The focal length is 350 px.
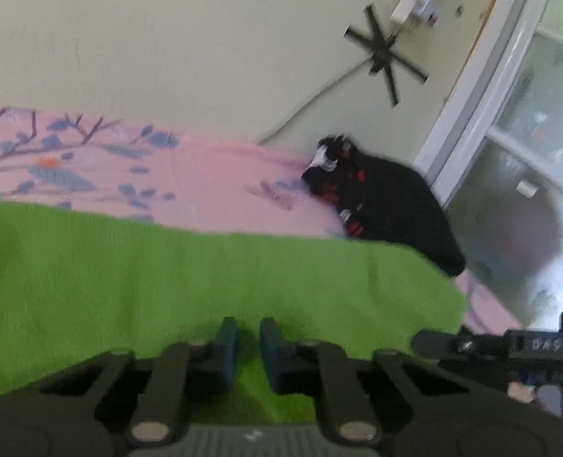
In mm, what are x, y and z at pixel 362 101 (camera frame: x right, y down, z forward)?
(142, -220, 573)

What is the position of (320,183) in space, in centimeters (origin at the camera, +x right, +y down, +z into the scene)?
(5.7, -6.5, 50.9)

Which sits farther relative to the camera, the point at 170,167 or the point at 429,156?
the point at 429,156

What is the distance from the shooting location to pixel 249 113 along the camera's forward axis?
1.596ft

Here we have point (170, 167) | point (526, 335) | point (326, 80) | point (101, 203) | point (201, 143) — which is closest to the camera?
point (526, 335)

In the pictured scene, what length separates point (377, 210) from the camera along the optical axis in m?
0.46

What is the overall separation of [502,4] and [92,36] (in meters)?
0.80

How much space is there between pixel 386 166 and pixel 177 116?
0.31m

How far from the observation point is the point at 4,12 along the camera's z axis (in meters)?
0.24

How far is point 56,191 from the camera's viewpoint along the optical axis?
0.782 feet

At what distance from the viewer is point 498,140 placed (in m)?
0.61

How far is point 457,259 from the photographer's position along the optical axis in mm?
439

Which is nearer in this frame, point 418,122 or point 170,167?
point 170,167

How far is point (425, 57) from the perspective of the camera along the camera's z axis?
57.9cm

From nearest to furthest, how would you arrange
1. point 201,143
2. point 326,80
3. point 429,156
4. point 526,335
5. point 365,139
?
1. point 526,335
2. point 201,143
3. point 326,80
4. point 365,139
5. point 429,156

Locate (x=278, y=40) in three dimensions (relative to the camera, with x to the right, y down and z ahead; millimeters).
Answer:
(0, -259, 436)

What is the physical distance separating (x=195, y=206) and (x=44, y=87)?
0.804 feet

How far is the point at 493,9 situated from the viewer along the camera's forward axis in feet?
1.87

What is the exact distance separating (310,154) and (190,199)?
0.31 m

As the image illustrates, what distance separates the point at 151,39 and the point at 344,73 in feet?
0.99

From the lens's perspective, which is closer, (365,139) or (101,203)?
(101,203)

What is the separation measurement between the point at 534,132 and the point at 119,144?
0.72 meters

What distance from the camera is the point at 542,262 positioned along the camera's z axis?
534mm
